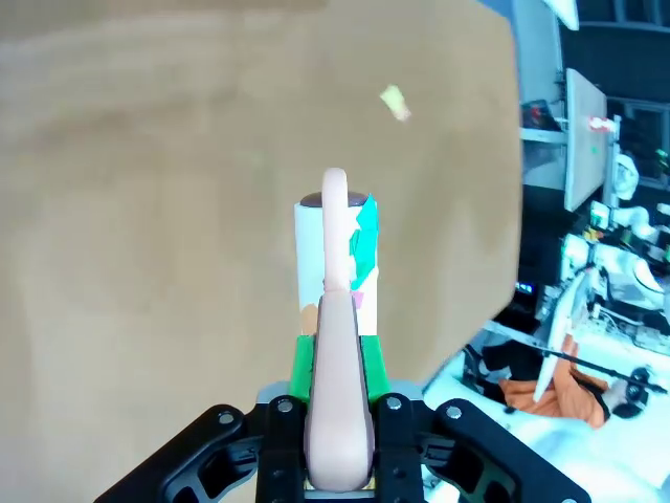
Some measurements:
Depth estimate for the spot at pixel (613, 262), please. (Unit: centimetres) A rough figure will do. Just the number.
136
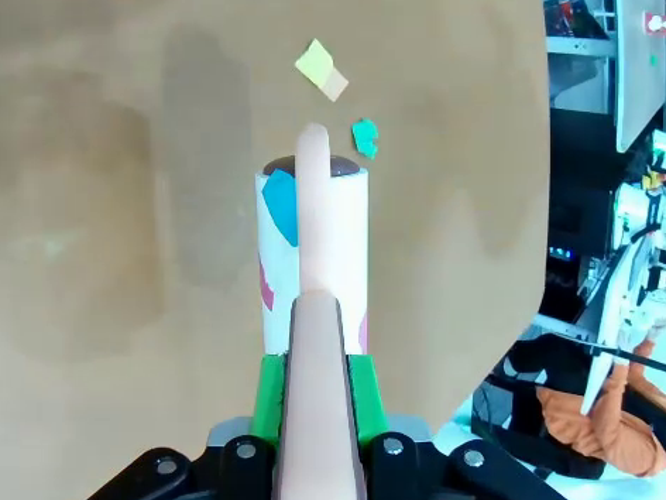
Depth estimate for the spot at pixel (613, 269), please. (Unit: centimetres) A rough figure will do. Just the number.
154
